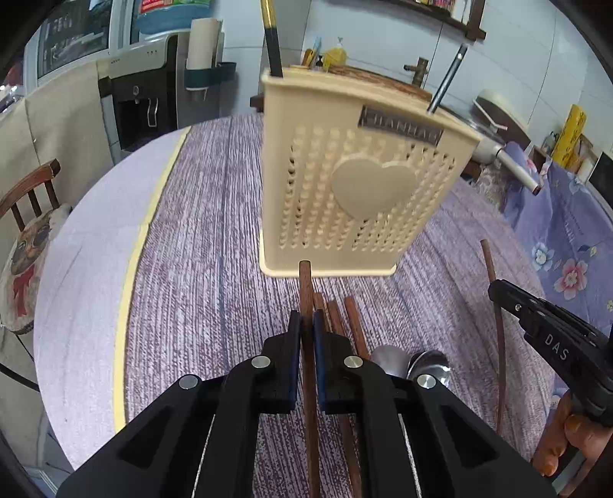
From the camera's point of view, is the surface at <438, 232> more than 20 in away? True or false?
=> false
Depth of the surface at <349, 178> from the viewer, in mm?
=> 130 mm
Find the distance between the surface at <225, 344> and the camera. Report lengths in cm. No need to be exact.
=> 16 cm
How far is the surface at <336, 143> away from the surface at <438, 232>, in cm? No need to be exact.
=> 24 cm
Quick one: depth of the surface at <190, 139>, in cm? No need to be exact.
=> 35 cm
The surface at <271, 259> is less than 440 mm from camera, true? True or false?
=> true
